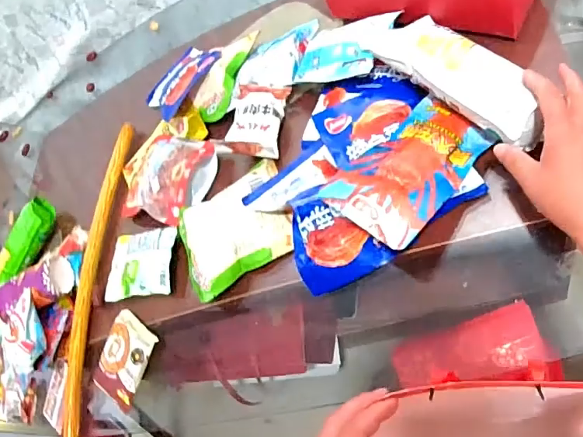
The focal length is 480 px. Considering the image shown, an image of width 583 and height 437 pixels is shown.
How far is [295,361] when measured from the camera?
75.3cm

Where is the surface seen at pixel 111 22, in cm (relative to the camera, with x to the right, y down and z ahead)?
(-45.1, -44.6, 99.1)

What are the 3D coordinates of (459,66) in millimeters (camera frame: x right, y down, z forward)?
(154, -153, 435)

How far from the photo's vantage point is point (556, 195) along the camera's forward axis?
0.34 m

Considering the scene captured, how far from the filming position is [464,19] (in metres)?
0.53

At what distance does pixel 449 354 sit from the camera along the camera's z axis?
1.855 ft

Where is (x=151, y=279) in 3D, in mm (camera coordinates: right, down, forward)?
(-183, 69, 597)

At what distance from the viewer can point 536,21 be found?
0.54 meters

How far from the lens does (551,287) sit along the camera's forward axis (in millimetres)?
742

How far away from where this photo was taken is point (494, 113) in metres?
0.41

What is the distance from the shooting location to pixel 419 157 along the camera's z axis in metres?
0.45

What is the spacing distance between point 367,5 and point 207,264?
382 millimetres

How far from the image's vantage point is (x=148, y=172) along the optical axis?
657 mm

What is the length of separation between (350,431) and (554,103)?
1.036 feet
